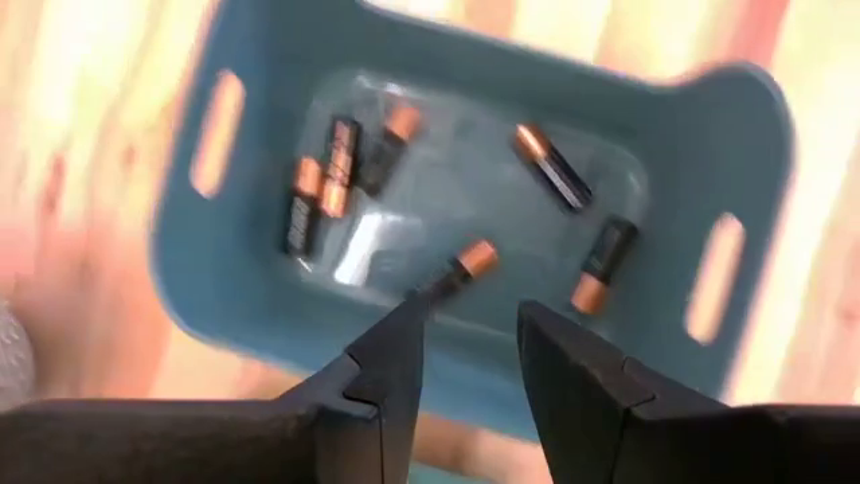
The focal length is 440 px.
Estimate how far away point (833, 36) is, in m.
0.218
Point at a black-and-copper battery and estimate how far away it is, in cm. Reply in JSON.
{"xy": [539, 153], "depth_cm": 21.3}
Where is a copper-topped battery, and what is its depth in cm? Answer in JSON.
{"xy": [344, 127], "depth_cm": 21.1}
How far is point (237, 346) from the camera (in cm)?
15.5
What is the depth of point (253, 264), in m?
0.201
